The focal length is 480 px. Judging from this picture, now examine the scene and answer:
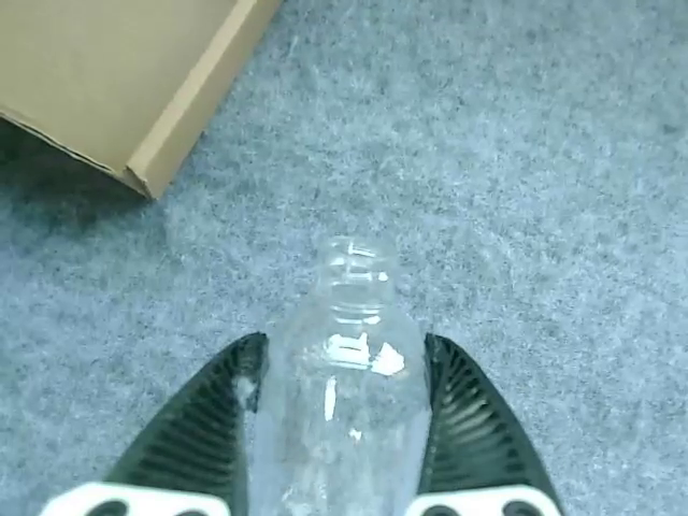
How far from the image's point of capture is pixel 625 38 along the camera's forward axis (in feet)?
0.813

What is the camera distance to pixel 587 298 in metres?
0.228

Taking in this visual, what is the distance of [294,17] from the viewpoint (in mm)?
208

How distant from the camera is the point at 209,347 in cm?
18.9

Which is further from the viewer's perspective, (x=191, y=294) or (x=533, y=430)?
(x=533, y=430)

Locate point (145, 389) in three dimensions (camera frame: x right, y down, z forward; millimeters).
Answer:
(-79, 49, 182)

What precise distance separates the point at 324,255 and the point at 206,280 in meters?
0.048

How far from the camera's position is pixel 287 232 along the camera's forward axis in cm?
19.9

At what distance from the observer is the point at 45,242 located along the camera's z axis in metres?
0.179

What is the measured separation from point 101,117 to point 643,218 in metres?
0.247

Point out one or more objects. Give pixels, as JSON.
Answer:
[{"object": "bottle", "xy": [345, 387]}]

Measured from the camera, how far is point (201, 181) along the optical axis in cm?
19.3

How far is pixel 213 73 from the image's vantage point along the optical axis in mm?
161

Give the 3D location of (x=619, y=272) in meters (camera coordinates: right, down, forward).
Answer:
(0.126, 0.007, 0.233)

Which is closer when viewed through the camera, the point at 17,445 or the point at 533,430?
the point at 17,445

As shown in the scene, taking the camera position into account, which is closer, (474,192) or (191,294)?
(191,294)

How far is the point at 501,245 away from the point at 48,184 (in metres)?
0.186
